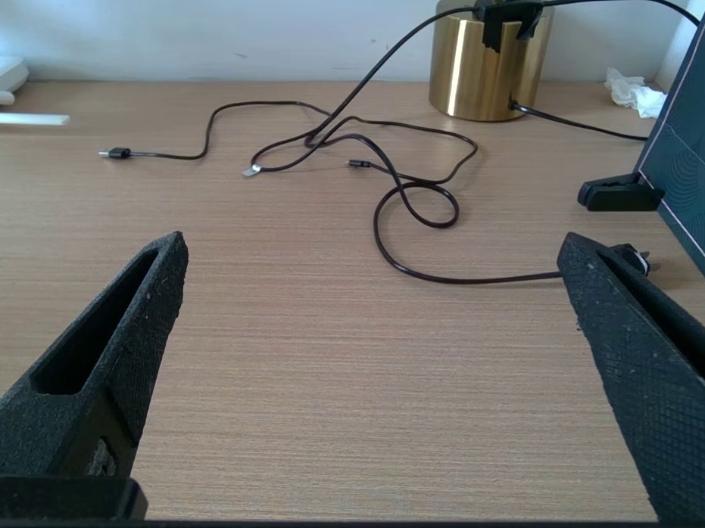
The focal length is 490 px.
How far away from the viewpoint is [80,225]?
1.280ft

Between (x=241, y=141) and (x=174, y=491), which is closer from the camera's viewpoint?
(x=174, y=491)

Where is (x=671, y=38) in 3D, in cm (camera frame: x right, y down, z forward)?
(36.3, -25.6, 55.5)

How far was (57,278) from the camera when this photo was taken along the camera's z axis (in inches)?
13.45

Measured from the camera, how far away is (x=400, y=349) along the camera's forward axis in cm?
29.7

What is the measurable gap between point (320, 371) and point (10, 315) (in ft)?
0.70

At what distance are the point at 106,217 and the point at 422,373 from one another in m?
0.29

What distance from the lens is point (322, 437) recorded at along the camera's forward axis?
25.3 cm

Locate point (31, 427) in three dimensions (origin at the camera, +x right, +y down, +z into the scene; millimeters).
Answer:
(-44, 23, 65)

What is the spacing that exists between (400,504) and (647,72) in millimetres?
589

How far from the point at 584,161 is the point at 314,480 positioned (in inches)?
15.04

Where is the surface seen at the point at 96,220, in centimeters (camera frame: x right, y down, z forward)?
(-21.2, -3.6, 39.3)

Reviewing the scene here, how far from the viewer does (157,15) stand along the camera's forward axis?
55.1cm

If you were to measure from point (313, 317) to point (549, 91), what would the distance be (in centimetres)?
42.9

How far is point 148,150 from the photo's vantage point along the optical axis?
478 mm

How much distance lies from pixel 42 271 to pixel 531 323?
1.131 ft

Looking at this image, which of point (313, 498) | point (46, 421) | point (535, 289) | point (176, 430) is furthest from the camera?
point (535, 289)

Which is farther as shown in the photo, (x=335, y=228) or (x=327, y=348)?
(x=335, y=228)

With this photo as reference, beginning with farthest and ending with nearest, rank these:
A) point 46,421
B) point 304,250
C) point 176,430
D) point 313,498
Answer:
point 304,250 → point 176,430 → point 313,498 → point 46,421

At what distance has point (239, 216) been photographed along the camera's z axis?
39.7 centimetres

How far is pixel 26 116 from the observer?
484 mm

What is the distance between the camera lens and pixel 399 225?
1.271ft

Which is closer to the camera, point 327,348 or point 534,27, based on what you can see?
point 327,348
